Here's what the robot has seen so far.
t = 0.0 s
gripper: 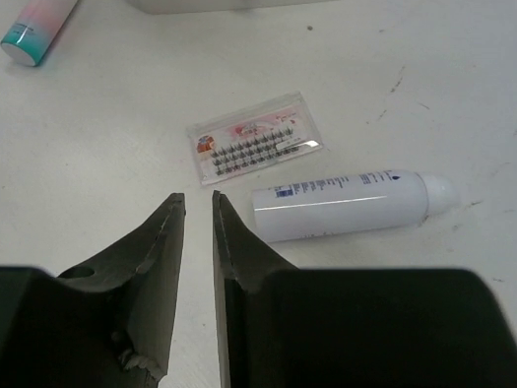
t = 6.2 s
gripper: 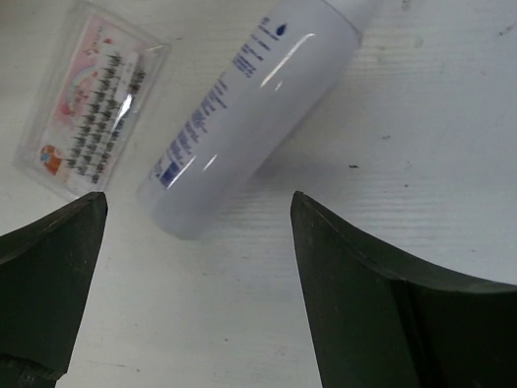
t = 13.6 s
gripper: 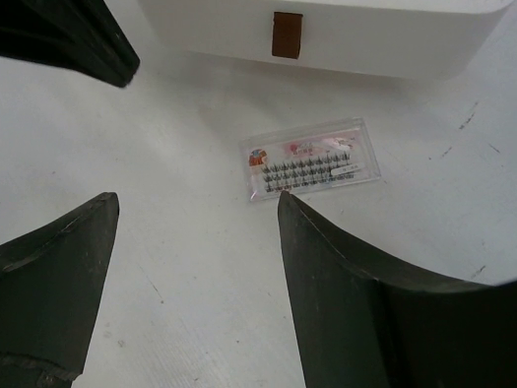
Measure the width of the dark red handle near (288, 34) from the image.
2.1 centimeters or so.
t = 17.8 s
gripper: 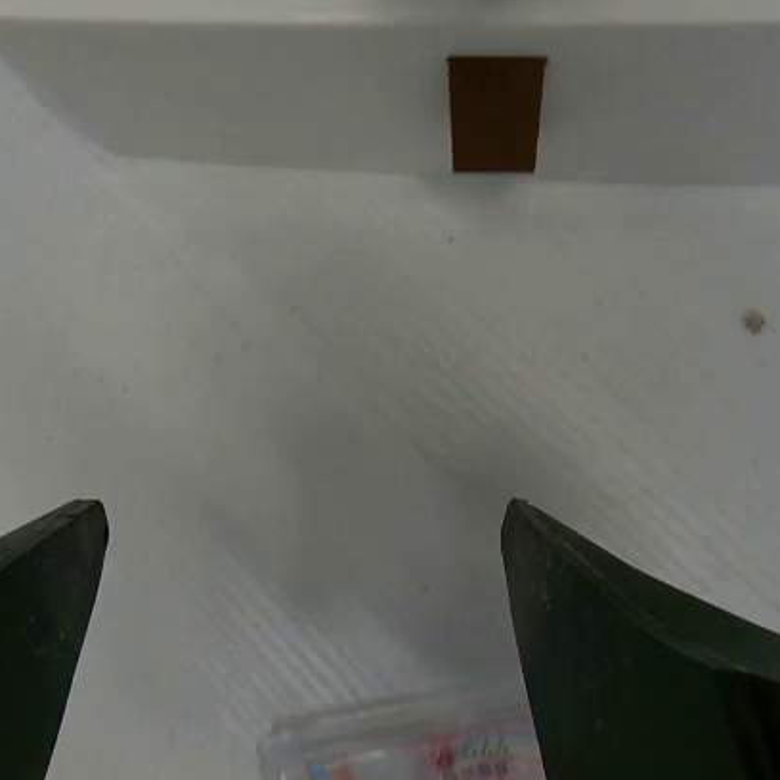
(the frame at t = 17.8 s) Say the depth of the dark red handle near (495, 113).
16.4 centimeters, roughly.
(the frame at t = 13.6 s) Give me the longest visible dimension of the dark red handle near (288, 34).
Approximately 3.4 centimeters.
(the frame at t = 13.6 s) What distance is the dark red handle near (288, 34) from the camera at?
The camera is 28.1 centimeters from the dark red handle near (288, 34).
